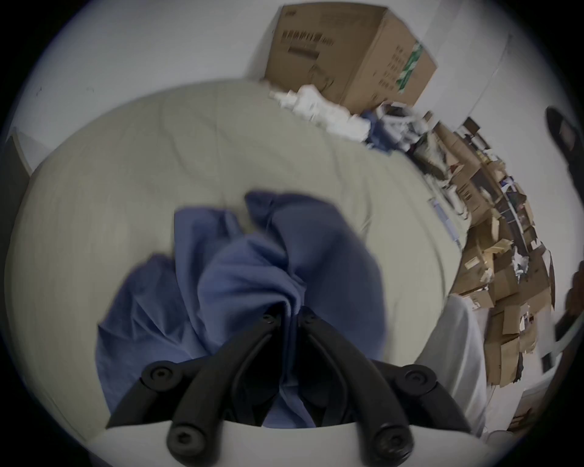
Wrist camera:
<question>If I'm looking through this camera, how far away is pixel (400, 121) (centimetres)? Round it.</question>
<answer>48 cm</answer>
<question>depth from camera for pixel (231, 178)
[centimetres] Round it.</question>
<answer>25 cm</answer>
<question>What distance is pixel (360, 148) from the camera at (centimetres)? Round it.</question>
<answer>42 cm</answer>
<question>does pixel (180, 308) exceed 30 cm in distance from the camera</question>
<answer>No</answer>
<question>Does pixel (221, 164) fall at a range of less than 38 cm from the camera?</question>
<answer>Yes</answer>
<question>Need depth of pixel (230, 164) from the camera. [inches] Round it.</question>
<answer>11 in</answer>
